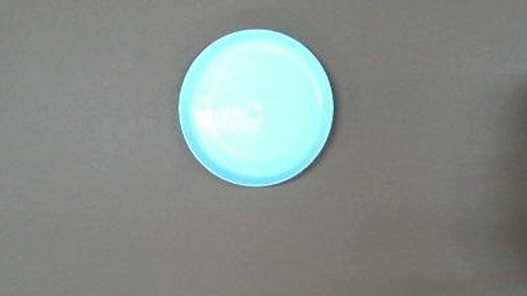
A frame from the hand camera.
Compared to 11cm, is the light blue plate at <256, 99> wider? yes
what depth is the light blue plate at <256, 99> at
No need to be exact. Somewhere near 63cm.
